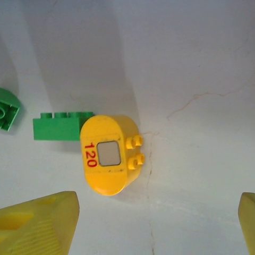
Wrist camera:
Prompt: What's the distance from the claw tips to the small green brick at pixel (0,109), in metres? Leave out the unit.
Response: 0.199

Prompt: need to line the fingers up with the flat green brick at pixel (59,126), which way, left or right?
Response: left

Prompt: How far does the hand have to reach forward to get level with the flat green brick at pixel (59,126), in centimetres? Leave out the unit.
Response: 8.4

